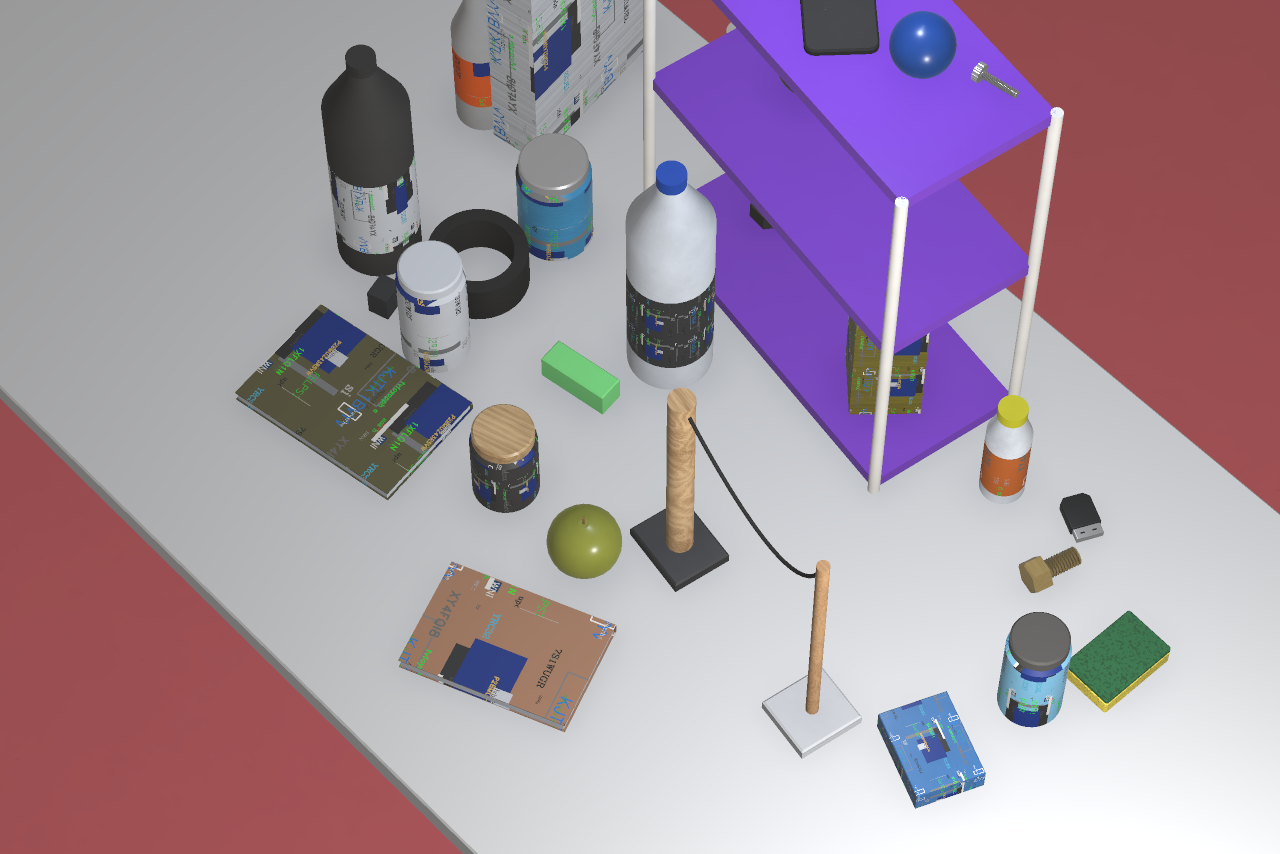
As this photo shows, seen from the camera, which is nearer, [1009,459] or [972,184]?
[1009,459]

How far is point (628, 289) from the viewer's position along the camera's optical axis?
3.700 metres

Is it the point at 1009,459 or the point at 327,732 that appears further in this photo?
the point at 327,732

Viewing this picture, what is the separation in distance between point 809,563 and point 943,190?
0.390 m

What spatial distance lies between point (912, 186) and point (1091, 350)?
56.11 inches

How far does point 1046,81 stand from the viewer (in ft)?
16.214

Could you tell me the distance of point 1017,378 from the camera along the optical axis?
373.6 cm

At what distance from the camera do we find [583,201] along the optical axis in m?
3.812

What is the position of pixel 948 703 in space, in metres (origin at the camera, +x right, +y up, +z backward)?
(0.294, -0.264, -3.577)

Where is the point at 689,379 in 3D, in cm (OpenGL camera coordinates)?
(5.0, 4.8, -379.2)

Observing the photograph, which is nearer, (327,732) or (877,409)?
(877,409)

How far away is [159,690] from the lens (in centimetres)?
445.8

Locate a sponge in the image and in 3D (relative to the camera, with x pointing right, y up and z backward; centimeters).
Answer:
(1117, 661), at (45.9, -22.5, -360.3)

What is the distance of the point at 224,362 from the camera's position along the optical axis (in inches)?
150.32

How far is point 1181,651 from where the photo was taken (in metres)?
3.637

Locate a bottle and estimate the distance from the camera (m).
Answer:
(1006, 452), 3.645 m

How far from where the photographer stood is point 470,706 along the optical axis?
11.831 ft

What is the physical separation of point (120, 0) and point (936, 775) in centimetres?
127.4

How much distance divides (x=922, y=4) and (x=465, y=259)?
0.661 meters
